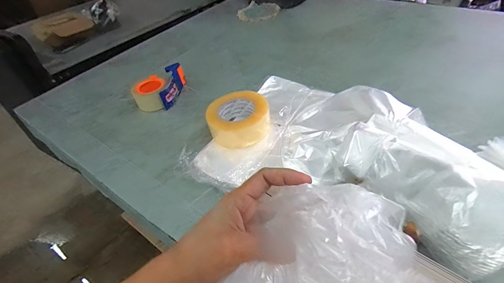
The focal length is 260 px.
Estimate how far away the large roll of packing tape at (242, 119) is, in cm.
55.2
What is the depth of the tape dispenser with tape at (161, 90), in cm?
71.8
